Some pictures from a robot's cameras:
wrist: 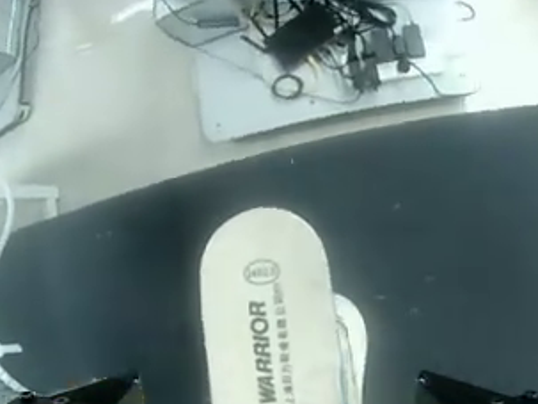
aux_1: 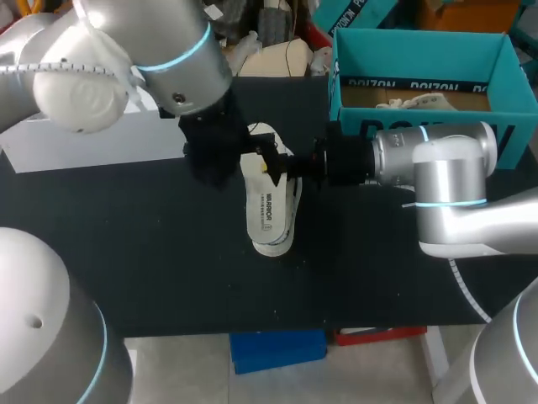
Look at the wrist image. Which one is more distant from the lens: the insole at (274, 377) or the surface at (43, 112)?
Of the insole at (274, 377) and the surface at (43, 112), the one farther from the camera is the surface at (43, 112).
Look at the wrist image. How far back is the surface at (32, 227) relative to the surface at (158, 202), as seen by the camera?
The additional distance from the camera to the surface at (32, 227), beyond the surface at (158, 202), is 6.5 centimeters.
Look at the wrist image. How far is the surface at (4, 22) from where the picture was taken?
The z-distance from the camera to the surface at (4, 22) is 120.5 centimeters.
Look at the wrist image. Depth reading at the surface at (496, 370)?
The picture puts the surface at (496, 370) at a depth of 26.4 centimeters.
